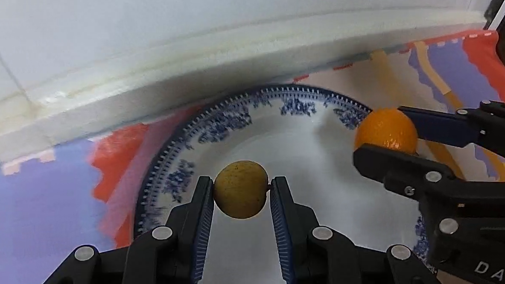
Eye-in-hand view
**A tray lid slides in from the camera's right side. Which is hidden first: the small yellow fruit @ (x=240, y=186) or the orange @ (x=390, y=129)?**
The orange.

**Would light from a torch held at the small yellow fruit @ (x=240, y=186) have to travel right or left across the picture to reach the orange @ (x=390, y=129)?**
Right.

